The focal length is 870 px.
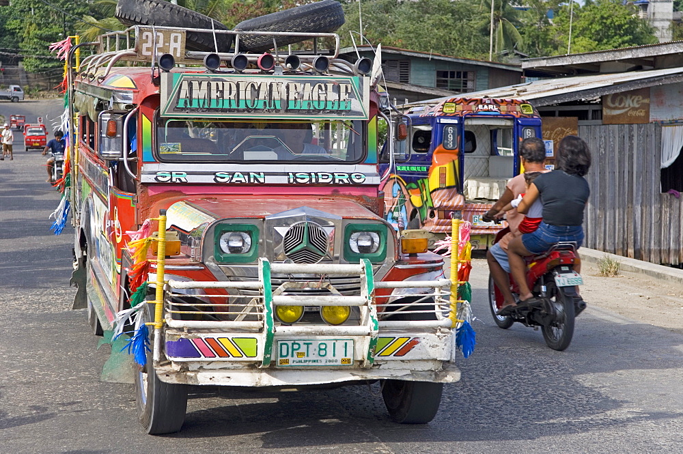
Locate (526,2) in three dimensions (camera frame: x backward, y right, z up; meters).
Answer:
(-63.47, 13.52, 16.38)

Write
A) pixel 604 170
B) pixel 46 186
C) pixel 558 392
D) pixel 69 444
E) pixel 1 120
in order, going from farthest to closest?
1. pixel 1 120
2. pixel 46 186
3. pixel 604 170
4. pixel 558 392
5. pixel 69 444

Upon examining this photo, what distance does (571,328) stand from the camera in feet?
25.8

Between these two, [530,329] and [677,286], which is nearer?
[530,329]

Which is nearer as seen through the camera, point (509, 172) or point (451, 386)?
point (451, 386)

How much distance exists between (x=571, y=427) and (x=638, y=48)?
14546 mm

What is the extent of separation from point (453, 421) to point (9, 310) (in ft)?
19.0

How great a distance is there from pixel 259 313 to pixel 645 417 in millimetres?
2980

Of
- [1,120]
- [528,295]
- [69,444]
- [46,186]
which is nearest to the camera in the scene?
[69,444]

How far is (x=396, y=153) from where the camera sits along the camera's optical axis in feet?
24.2

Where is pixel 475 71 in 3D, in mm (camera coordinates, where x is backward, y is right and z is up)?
(-33875, 5195, 6059)

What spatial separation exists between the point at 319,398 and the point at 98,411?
5.25 feet

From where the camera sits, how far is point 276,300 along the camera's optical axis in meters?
5.00

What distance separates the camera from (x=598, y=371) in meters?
7.43

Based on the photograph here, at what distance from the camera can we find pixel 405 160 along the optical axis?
748 cm

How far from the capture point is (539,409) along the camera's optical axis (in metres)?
6.32

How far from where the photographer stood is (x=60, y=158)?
22219 mm

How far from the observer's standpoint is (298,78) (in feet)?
22.1

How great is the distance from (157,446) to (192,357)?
2.43 feet

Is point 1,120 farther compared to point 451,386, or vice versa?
point 1,120

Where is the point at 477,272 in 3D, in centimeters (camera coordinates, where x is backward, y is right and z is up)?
(-1327, 207, -69)

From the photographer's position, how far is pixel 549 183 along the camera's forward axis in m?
7.88

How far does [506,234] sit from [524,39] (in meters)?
49.8
